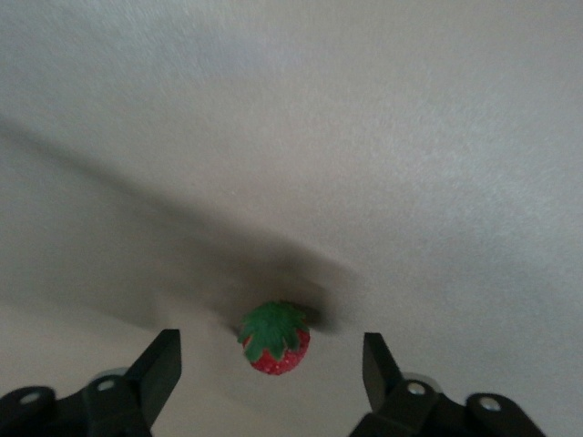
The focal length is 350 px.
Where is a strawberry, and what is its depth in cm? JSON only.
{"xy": [274, 336], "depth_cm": 14.8}
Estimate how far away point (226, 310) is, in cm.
16.4
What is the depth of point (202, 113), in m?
0.140
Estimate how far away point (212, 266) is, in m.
0.158
